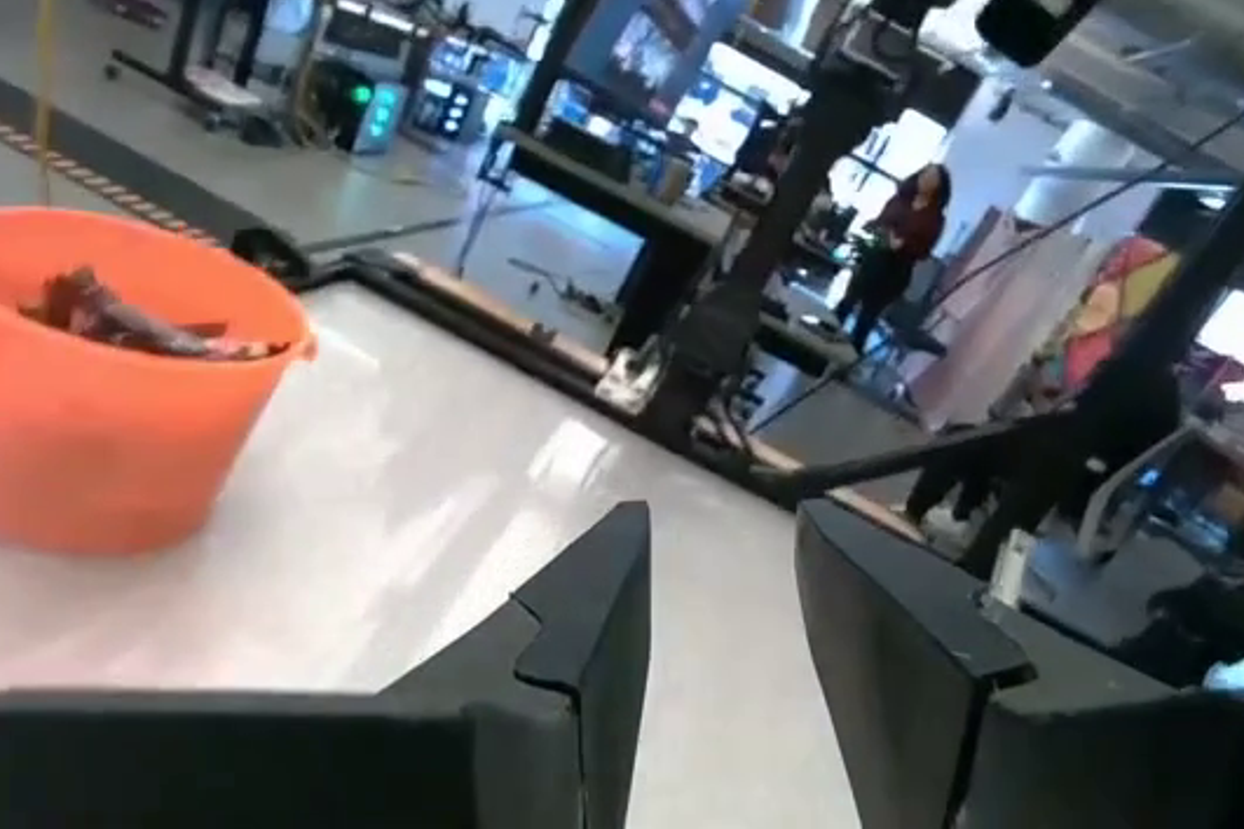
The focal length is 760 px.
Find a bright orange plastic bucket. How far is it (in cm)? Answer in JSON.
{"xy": [97, 429], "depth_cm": 31.7}
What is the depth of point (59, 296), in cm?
33.5
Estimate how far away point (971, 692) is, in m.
0.06
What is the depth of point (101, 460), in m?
0.33
